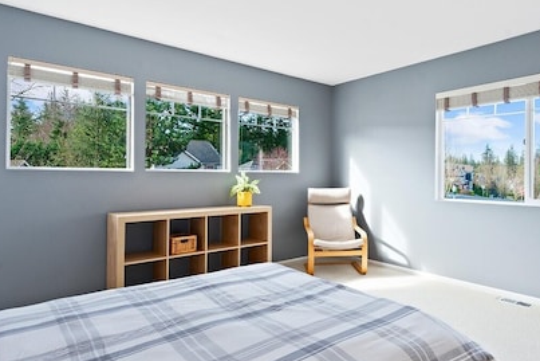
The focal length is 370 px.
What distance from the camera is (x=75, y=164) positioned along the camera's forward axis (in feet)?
12.0

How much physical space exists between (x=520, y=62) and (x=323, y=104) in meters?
2.61

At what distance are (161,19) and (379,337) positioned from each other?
3048 mm

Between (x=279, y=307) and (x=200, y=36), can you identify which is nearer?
(x=279, y=307)

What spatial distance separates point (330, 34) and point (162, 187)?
2.28 meters

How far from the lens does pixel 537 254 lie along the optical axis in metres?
3.06

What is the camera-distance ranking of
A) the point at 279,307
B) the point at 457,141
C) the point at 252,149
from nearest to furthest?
the point at 279,307 < the point at 457,141 < the point at 252,149

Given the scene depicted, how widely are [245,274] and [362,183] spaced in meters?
2.89

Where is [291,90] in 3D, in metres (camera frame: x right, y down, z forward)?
(0.32, -1.21, 4.87)

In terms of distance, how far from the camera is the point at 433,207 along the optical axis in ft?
13.0

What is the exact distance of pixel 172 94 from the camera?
407 cm

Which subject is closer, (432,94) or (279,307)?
(279,307)

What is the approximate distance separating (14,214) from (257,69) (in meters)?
2.81

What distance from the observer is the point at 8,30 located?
3.24 metres

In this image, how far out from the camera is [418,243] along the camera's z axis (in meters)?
4.12

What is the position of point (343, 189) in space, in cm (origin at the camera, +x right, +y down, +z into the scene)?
(101, 12, 479)

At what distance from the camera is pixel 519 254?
3197 mm

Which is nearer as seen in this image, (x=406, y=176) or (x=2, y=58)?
(x=2, y=58)

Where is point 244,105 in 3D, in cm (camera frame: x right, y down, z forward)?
(-28, -93, 453)

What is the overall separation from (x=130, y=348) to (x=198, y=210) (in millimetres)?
2404

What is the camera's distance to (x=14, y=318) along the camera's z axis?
1799 mm

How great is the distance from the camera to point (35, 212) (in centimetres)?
340

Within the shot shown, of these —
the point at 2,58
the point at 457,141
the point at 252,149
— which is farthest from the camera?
the point at 252,149
